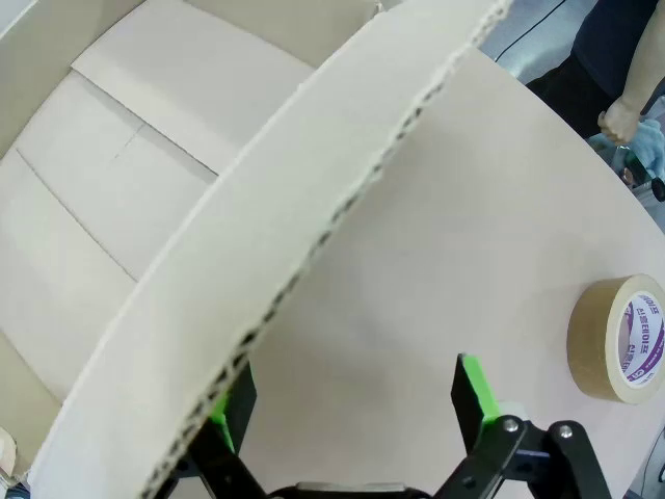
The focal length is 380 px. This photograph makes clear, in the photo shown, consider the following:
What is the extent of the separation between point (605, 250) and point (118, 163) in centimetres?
43.9

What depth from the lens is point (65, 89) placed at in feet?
0.857

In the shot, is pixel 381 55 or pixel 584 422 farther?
pixel 584 422

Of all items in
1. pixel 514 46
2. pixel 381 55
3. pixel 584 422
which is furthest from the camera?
pixel 514 46

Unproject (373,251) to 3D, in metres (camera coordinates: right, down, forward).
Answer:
(0.029, -0.006, 0.266)

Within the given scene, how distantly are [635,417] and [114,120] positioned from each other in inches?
22.55

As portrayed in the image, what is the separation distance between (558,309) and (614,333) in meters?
0.058

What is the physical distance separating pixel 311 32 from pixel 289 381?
0.256 meters

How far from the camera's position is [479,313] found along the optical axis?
267mm

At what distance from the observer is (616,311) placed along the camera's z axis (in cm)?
22.9

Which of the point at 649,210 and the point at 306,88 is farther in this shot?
the point at 649,210

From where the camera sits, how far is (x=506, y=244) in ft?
0.912

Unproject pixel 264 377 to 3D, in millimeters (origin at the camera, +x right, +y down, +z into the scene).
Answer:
(-47, 81, 244)

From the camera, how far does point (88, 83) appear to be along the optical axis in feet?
0.869

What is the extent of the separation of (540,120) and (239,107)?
0.912ft

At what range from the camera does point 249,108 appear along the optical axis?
27.4cm

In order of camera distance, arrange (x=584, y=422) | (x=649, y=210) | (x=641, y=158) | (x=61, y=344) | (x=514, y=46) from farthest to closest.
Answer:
(x=514, y=46)
(x=641, y=158)
(x=649, y=210)
(x=584, y=422)
(x=61, y=344)

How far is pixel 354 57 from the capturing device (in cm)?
17.2

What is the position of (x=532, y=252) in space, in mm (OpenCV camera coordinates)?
(167, -6, 280)

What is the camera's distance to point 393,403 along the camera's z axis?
24.9 centimetres

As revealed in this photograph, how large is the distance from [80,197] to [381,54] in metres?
0.248

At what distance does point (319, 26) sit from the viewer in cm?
23.6

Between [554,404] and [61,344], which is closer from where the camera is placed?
[61,344]
